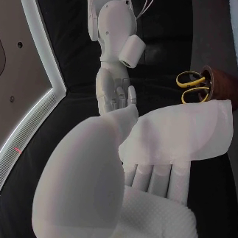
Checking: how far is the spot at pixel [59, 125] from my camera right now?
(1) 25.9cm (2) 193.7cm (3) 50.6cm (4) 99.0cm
(4)
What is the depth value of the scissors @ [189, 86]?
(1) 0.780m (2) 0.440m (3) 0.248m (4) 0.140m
(3)
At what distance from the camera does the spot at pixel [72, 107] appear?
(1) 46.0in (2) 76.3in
(1)
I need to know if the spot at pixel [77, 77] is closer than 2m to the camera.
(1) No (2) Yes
(2)
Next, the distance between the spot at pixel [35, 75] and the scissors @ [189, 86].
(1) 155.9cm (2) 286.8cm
(1)
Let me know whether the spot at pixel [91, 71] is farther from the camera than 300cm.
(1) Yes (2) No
(2)
